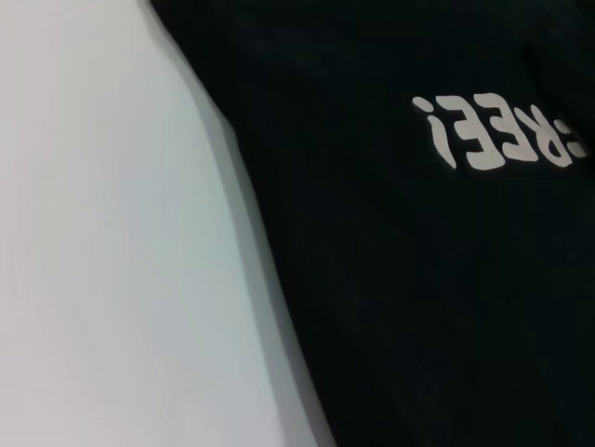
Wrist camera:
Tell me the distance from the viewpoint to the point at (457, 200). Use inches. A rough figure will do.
12in.
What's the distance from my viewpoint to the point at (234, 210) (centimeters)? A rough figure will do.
23cm.
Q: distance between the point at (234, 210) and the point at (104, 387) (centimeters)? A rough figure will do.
9cm.
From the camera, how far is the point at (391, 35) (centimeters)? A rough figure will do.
36cm.
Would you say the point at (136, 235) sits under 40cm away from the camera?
Yes.
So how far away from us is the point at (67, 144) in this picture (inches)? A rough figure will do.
8in.
